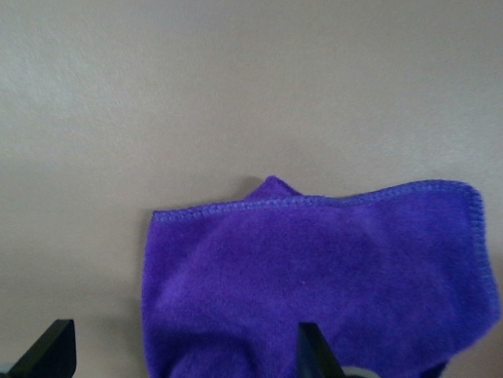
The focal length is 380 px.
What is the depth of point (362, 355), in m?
0.19
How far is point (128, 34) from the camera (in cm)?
19.5
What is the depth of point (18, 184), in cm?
19.9
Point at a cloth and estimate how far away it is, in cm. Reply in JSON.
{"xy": [385, 266], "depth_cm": 19.0}
